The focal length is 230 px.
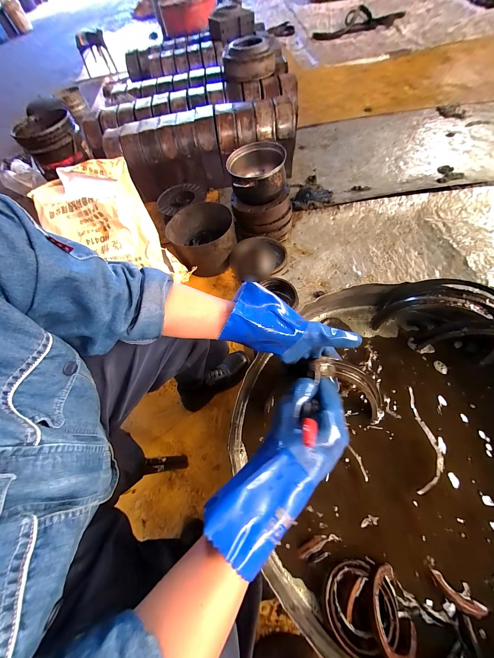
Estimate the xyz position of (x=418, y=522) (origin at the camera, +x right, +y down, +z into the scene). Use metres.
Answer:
(0.256, 0.289, 0.352)

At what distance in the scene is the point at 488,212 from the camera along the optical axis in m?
1.060

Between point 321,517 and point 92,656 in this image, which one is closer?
point 92,656

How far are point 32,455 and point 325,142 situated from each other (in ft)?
5.979

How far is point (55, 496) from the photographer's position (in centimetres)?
21.0

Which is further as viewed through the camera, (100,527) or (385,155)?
(385,155)

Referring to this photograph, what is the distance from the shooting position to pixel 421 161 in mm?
1333

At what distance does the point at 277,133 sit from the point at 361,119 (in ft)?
2.941

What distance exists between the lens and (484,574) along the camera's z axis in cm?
32.3

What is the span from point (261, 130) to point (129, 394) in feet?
4.251

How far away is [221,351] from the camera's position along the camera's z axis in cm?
67.0

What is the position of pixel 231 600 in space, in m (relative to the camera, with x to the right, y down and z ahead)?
(-0.014, 0.242, 0.210)

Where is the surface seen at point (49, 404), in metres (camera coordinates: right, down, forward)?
(-0.205, 0.078, 0.243)

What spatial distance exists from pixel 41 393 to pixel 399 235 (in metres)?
1.254

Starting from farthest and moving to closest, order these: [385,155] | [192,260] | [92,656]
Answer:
[385,155], [192,260], [92,656]

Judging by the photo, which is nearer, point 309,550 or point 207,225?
point 309,550

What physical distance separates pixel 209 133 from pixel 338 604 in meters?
1.553

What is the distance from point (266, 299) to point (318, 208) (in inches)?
36.91

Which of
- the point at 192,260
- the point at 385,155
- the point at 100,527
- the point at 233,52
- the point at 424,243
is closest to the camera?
the point at 100,527

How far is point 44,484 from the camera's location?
0.662 ft

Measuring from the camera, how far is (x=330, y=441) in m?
0.275

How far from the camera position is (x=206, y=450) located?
68.9 centimetres

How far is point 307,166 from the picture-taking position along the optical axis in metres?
1.259
